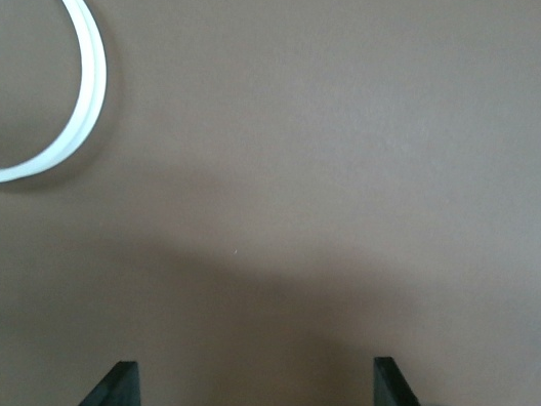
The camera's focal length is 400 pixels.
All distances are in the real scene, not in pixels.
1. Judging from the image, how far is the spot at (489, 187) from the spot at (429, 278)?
Somewhere around 9.0 cm.
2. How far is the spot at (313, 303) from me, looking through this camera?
That's 32.5 cm.
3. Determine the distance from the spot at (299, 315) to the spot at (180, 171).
~15.0 cm
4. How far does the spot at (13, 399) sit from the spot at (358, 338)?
I'd say 28.6 cm.
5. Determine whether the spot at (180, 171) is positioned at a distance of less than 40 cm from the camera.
yes
